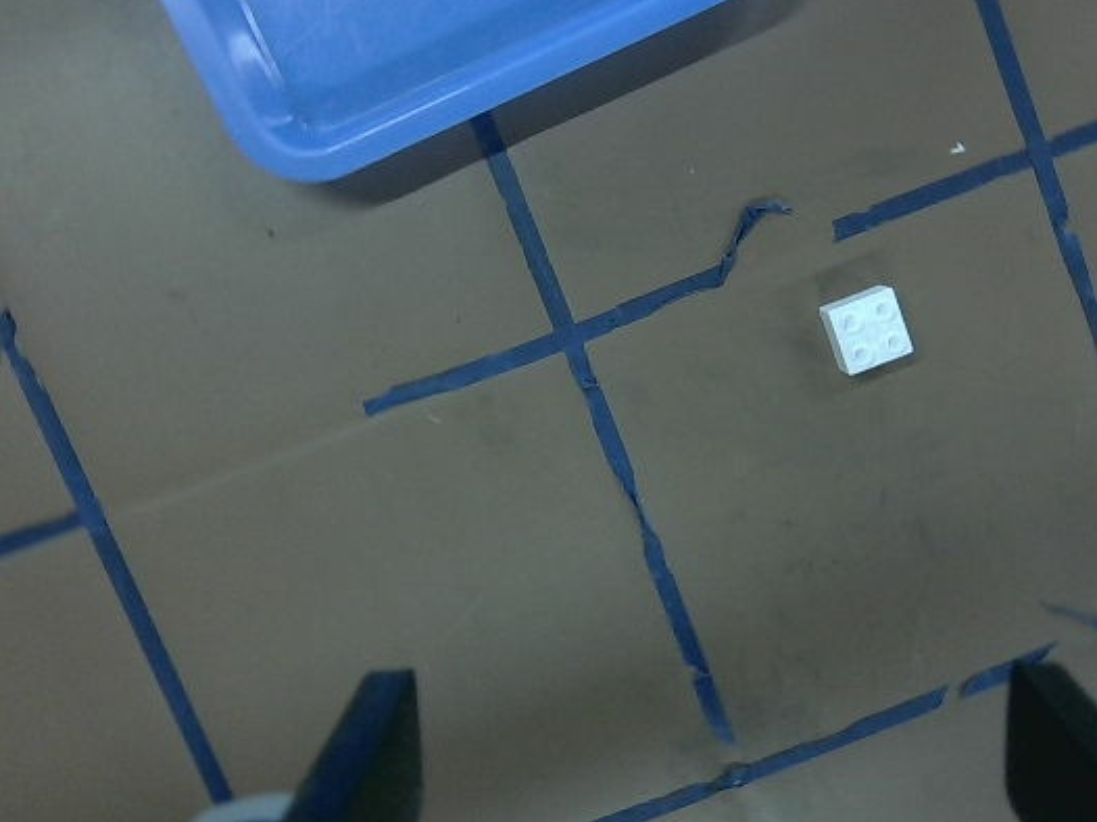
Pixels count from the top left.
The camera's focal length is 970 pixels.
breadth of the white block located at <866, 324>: 4 centimeters.
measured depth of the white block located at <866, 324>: 44 centimeters.
